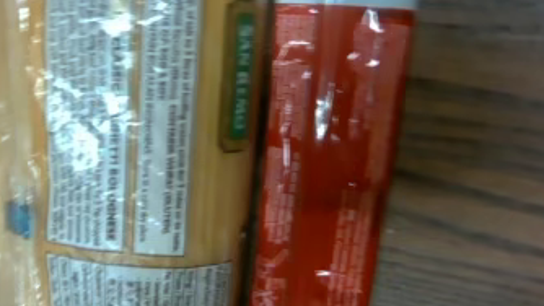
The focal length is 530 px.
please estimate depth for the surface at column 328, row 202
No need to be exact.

126 millimeters

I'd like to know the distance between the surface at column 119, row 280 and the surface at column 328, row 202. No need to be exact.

51 millimeters

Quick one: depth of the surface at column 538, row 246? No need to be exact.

127 millimeters

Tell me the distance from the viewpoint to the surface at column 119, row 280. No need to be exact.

116 millimeters

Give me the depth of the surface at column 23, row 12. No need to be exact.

106 millimeters

